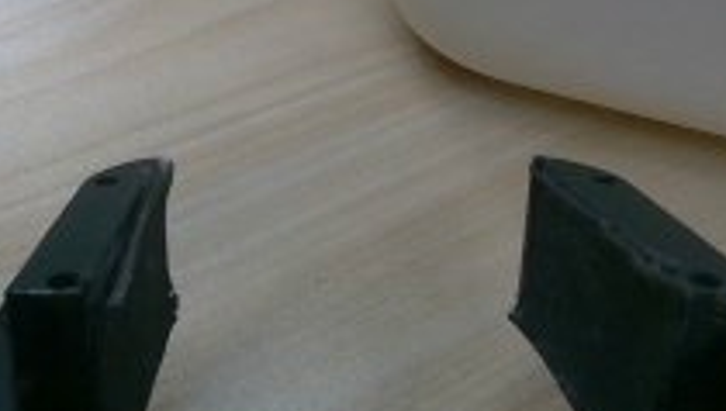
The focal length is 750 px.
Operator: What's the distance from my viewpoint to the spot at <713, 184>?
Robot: 0.160 meters
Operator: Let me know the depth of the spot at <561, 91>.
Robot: 0.160 meters
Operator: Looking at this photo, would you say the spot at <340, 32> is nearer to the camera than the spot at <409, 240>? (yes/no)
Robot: no
